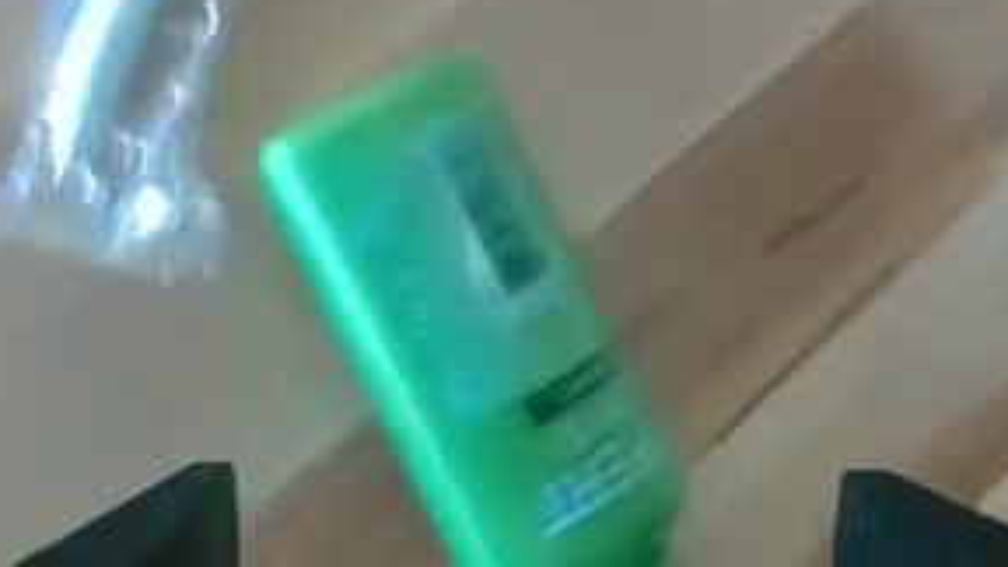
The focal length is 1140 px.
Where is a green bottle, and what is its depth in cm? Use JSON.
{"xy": [481, 365], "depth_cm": 16.7}
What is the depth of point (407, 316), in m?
0.167
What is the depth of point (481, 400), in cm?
16.8
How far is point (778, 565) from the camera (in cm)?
20.7
